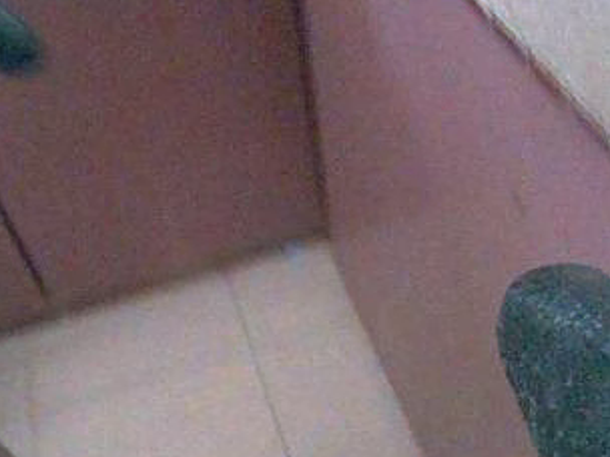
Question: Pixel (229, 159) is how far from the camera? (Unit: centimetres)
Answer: Roughly 91.9 centimetres.

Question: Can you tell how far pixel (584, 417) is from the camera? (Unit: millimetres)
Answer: That's 85 millimetres.

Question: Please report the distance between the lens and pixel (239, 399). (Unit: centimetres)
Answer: Somewhere near 96.7 centimetres.

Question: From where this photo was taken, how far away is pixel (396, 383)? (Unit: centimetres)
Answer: That's 91.8 centimetres.

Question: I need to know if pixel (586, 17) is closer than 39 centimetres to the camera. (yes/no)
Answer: yes

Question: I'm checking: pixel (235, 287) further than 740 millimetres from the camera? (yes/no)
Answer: yes

